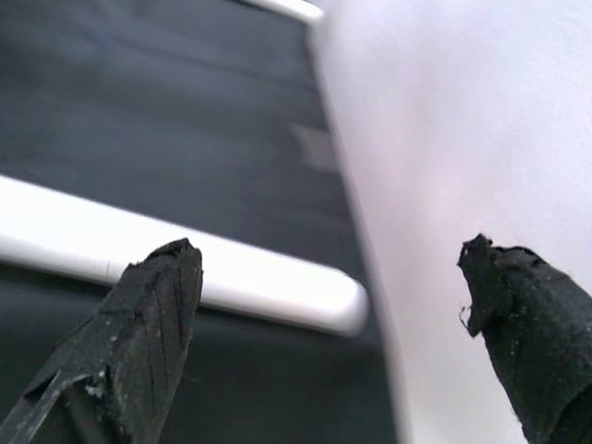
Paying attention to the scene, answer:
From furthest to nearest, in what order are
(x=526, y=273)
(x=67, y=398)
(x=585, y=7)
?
(x=585, y=7), (x=526, y=273), (x=67, y=398)

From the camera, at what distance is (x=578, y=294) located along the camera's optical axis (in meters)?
0.073

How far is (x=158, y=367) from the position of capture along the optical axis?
7.6 cm

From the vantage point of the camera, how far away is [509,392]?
0.272ft

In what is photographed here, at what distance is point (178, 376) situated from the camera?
3.52 inches

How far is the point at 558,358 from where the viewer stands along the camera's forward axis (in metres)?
0.067

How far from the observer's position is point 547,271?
3.14 inches

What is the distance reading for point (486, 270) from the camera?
0.089 m

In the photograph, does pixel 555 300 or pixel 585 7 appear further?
pixel 585 7

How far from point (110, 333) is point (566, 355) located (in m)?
0.075

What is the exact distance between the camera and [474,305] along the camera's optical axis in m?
0.095

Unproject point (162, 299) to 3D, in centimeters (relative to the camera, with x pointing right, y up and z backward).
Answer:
(-2.6, -1.5, -7.7)

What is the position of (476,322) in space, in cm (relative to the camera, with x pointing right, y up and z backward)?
(4.2, -2.3, -9.3)

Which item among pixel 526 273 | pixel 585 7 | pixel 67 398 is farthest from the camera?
pixel 585 7

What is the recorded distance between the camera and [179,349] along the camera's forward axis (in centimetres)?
8.9

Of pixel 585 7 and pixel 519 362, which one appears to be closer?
pixel 519 362

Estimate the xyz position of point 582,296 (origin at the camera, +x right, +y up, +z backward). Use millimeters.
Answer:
(52, -14, -73)

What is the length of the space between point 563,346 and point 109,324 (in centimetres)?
7.6

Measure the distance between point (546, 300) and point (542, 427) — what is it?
23mm

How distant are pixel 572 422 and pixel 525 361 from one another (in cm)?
1.2

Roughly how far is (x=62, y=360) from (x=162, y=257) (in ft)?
0.103

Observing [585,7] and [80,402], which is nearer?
[80,402]
